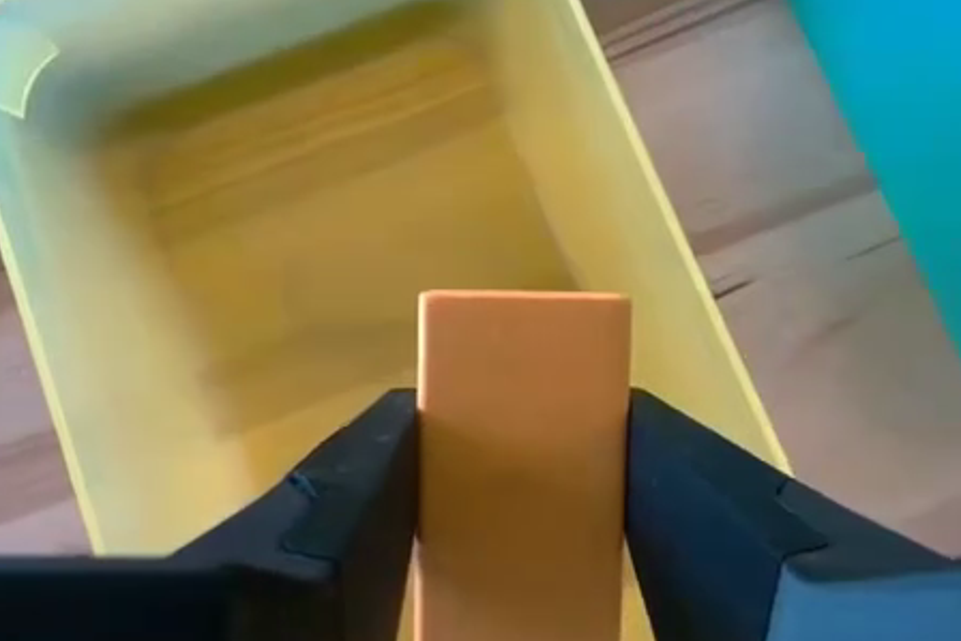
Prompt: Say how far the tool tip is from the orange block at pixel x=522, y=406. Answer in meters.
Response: 0.016 metres

